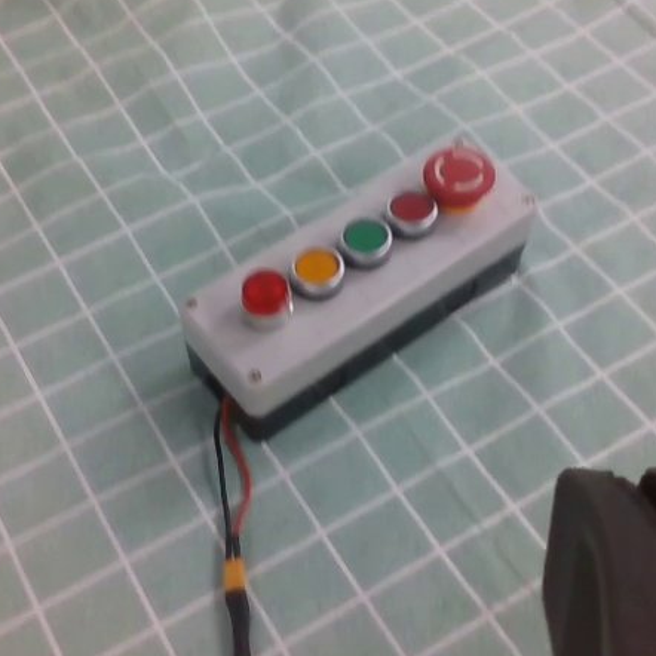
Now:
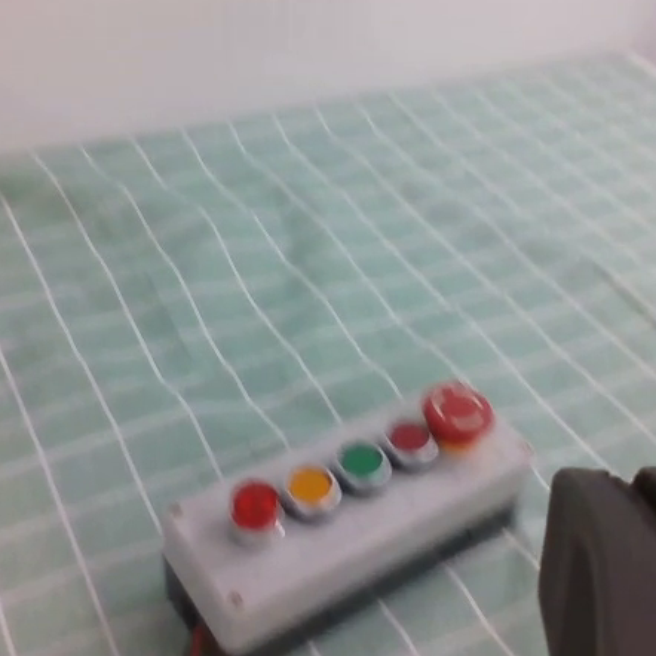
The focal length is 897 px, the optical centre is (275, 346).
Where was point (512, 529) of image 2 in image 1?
[519, 274]
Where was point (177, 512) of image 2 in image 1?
[193, 305]
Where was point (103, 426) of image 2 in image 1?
[111, 225]
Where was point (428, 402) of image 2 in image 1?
[428, 169]
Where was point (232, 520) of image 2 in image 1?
[244, 308]
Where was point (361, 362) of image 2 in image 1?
[362, 123]
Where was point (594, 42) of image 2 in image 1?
out of view
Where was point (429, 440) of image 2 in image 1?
[432, 208]
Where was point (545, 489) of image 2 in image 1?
[552, 231]
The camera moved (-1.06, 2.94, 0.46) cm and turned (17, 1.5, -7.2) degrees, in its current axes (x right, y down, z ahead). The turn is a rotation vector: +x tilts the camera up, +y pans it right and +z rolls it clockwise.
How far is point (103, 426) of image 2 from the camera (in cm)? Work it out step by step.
In image 1: (111, 225)
Lens distortion: small
Corrected for the turn = (111, 225) rotated by (-17, -1.5, 7.2) degrees = (86, 471)
Disparity in y = 471 - 426 = 45 px
Pixels from centre = 471 - 346 = 125 px
Depth = (focal length · move down - pixels from centre · move ahead) / disparity = (897 · 2.94 - 125 · 0.46) / 45 = (2637.18 - 57.5) / 45 = 2579.68 / 45 = 57.3 cm
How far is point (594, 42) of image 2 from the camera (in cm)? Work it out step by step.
In image 1: out of view, so can't triangulate
Depth ≈ 104.8 cm
